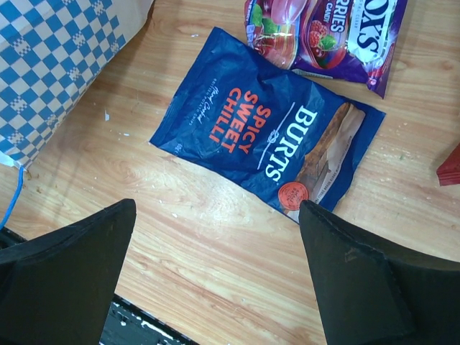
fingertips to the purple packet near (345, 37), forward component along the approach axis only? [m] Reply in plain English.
The approach depth from the fingertips to the purple packet near (345, 37) is about 0.164 m.
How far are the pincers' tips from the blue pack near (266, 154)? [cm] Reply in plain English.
The Euclidean distance from the gripper fingertips to the blue pack near (266, 154) is 14.3 cm.
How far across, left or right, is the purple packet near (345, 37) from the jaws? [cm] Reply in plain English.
Compared with the fingertips, the purple packet near (345, 37) sits off to the side by 10.9 cm to the right.
